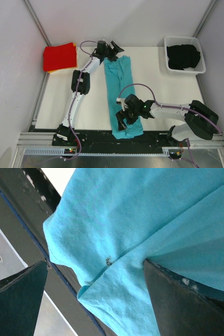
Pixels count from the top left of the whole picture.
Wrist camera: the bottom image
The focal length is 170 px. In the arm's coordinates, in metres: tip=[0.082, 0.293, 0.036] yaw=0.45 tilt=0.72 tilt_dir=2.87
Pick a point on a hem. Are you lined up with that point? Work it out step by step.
Hem: pixel (116, 266)
Where the gripper would land if it went straight down: (104, 254)
Offset right in the image ~ 0.015 m
Offset up in the image ~ -0.006 m
Image right, in the arm's axes = (cos(yaw), sin(yaw)) = (cos(0.45), sin(0.45)) = (0.900, 0.435)
Image up, in the arm's axes = (-sin(yaw), cos(yaw)) = (-0.435, 0.900)
Move = offset right * image right + offset up * image up = 0.015 * (0.900, 0.435) + (-0.006) * (-0.435, 0.900) = (0.016, 0.001) m
New position = tip + move = (0.082, 0.293) + (0.016, 0.001) = (0.098, 0.294) m
Distance to move = sqrt(0.016**2 + 0.001**2) = 0.016 m
Lined up (within 0.02 m)? 0.016 < 0.02, so yes
